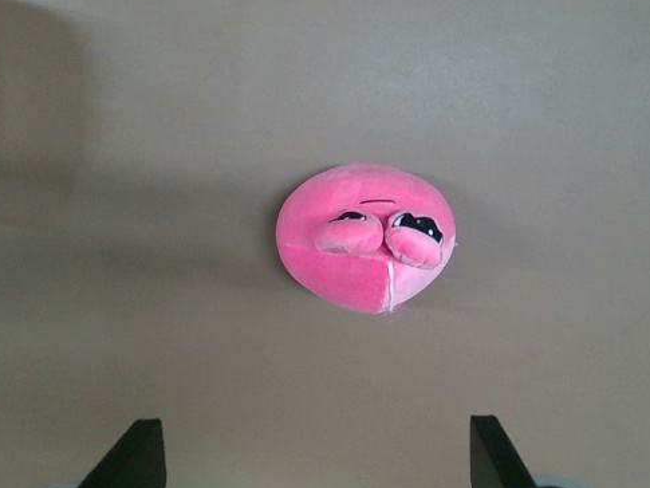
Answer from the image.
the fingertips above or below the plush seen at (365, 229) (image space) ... below
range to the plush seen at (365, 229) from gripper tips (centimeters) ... 27.9
